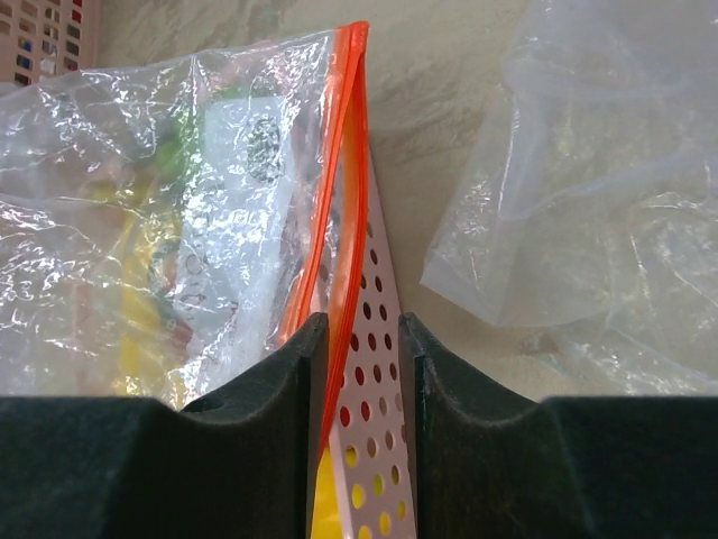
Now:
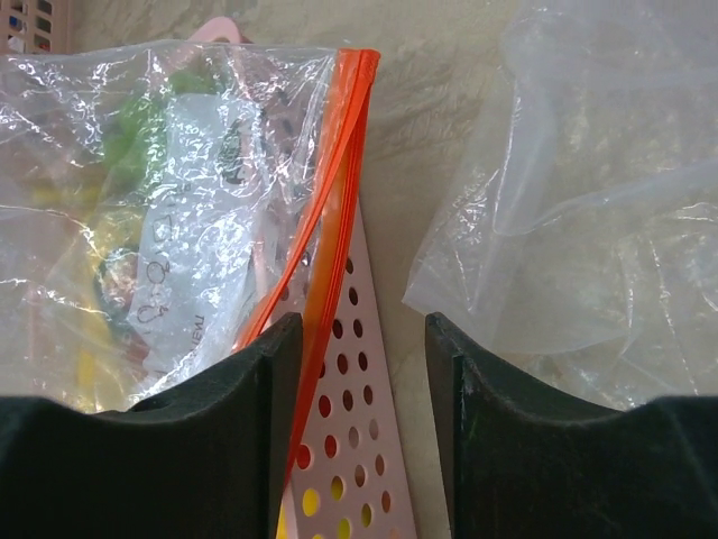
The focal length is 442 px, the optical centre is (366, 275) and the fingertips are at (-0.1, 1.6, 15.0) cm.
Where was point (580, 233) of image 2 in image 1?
[570, 222]
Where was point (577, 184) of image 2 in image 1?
[565, 182]
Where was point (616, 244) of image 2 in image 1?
[599, 231]
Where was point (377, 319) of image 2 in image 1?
[398, 304]
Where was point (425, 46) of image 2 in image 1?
[433, 67]
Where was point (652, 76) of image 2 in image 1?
[624, 93]
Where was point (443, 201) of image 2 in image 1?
[452, 200]
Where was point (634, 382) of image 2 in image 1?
[620, 349]
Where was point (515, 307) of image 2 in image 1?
[517, 287]
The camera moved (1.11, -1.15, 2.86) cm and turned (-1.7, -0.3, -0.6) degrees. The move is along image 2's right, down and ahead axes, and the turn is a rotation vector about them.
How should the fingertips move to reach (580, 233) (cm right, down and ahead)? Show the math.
In image 1: (570, 222)
Lens distortion: small
With the camera's turn undone = (570, 222) rotated by (1.7, 0.3, 0.6) degrees = (574, 211)
Shift in y = 211 - 233 = -22 px
Pixels from centre = 211 - 275 = -64 px
Depth = (focal length · move down - pixels from centre · move ahead) / shift = (442 · (-1.15) - (-64) · 2.86) / (-22) = (-508.3 - (-183.04)) / (-22) = -325.26 / (-22) = 14.8 cm
Right of the camera = (x - centre x) · depth / focal length = (580 - 366) · 14.8 / 442 = 7.2 cm
Down from the camera = (y - centre y) · depth / focal length = (233 - 275) · 14.8 / 442 = -1.4 cm
Offset = (right, down, depth) - fingertips = (7.2, -1.4, 14.8) - (-0.1, 1.6, 15.0) = (7.3, -3.0, -0.2) cm
If I closed now, would that point be between the fingertips? no
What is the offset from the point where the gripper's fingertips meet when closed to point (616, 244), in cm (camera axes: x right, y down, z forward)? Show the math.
In image 1: (599, 231)
Lens distortion: small
With the camera's turn undone = (599, 231) rotated by (1.7, 0.3, 0.6) degrees = (603, 220)
Shift in y = 220 - 244 = -24 px
Pixels from centre = 220 - 275 = -55 px
Depth = (focal length · move down - pixels from centre · move ahead) / shift = (442 · (-1.15) - (-55) · 2.86) / (-24) = (-508.3 - (-157.3)) / (-24) = -351 / (-24) = 14.6 cm
Right of the camera = (x - centre x) · depth / focal length = (616 - 366) · 14.6 / 442 = 8.3 cm
Down from the camera = (y - centre y) · depth / focal length = (244 - 275) · 14.6 / 442 = -1.0 cm
Offset = (right, down, depth) - fingertips = (8.3, -1.0, 14.6) - (-0.1, 1.6, 15.0) = (8.4, -2.6, -0.4) cm
If I closed now, would that point be between the fingertips? no
